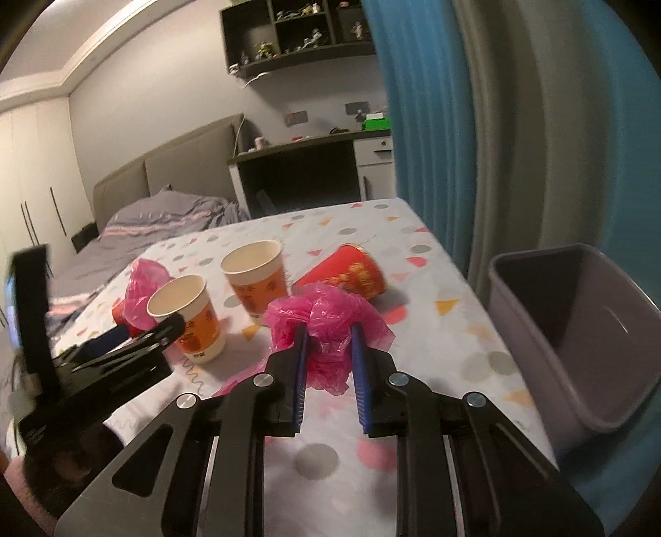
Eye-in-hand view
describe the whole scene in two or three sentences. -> a black two-jawed gripper is holding some crumpled pink plastic over a table with a patterned cloth, where paper cups and more pink plastic are lying around. another dark gripper is at the left, and an empty greyish-purple bin sits to the right by blue and grey curtains. behind the table there's a bed with a grey headboard, a desk and a dark wall shelf.
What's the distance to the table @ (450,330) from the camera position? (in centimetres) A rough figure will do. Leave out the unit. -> 23
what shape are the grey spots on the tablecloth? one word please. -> round
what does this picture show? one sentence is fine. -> a gripper holding crumpled pink plastic above a table with paper cups on it, in a bedroom with a bin beside the table.
